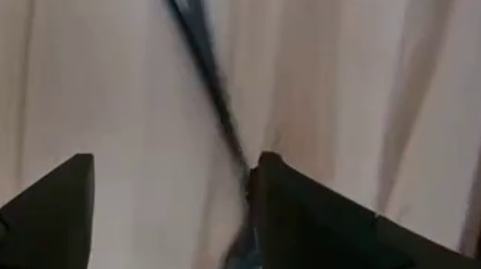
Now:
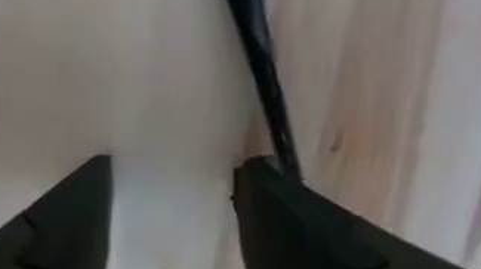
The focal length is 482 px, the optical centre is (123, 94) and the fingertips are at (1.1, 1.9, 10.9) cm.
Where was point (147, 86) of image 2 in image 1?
[142, 107]
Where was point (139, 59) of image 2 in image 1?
[135, 90]
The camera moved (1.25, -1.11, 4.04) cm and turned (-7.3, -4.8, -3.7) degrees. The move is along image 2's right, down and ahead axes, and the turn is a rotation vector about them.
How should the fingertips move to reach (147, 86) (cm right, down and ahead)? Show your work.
Same point in image 1: (142, 107)
Lens distortion: small
Without the rotation = (142, 107) rotated by (7.3, 4.8, 3.7) degrees = (184, 48)
Shift in y = 48 - 86 = -38 px
Pixels from centre = 48 - 94 = -46 px
Depth = (focal length × move down - pixels from centre × move ahead) / shift = (482 × (-1.11) - (-46) × 4.04) / (-38) = (-535.02 - (-185.84)) / (-38) = -349.18 / (-38) = 9.2 cm
Right of the camera = (x - centre x) × depth / focal length = (147 - 123) × 9.2 / 482 = 0.5 cm
Down from the camera = (y - centre y) × depth / focal length = (86 - 94) × 9.2 / 482 = -0.2 cm
Offset = (right, down, depth) - fingertips = (0.5, -0.2, 9.2) - (1.1, 1.9, 10.9) = (-0.6, -2.1, -1.7) cm
If I closed now, would that point be between the fingertips? no
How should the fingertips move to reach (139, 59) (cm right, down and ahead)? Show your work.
Same point in image 1: (135, 90)
Lens distortion: small
Without the rotation = (135, 90) rotated by (7.3, 4.8, 3.7) degrees = (178, 30)
Shift in x = 178 - 139 = 39 px
Pixels from centre = 178 - 123 = 55 px
Depth = (focal length × move right - pixels from centre × move ahead) / shift = (482 × 1.25 - 55 × 4.04) / 39 = (602.5 - 222.2) / 39 = 380.3 / 39 = 9.8 cm
Right of the camera = (x - centre x) × depth / focal length = (139 - 123) × 9.8 / 482 = 0.3 cm
Down from the camera = (y - centre y) × depth / focal length = (59 - 94) × 9.8 / 482 = -0.7 cm
Offset = (right, down, depth) - fingertips = (0.3, -0.7, 9.8) - (1.1, 1.9, 10.9) = (-0.8, -2.6, -1.1) cm
If I closed now, would that point be between the fingertips? no
